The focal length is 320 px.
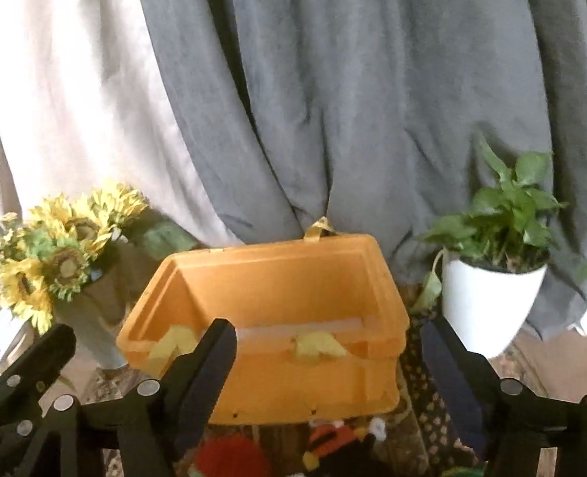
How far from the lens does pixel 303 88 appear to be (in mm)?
393

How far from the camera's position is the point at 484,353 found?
1.182 feet

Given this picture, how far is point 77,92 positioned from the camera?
38.5 cm

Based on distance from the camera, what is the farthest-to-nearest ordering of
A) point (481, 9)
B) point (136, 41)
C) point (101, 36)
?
point (136, 41) → point (101, 36) → point (481, 9)

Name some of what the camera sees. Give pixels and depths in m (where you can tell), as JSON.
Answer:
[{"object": "white potted plant", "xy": [492, 274], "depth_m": 0.292}, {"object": "orange band", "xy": [332, 441]}, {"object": "orange fabric storage box", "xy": [273, 295], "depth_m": 0.457}]

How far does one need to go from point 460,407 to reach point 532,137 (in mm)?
376

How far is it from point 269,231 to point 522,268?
0.354 meters

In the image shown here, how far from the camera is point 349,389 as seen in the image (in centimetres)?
31.5

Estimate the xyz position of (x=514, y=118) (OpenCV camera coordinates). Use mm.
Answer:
(260, -146, 300)

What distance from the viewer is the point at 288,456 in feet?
0.968

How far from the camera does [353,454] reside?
0.794 ft

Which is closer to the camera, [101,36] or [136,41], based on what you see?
[101,36]

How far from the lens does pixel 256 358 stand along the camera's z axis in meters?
0.283

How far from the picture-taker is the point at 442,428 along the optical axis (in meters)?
0.291

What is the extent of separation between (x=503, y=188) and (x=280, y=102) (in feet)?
0.950

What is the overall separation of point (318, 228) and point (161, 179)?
251 mm

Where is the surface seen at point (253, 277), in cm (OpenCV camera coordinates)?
(-5.6, 5.4, 44.5)

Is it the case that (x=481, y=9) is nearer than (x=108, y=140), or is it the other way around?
(x=481, y=9)
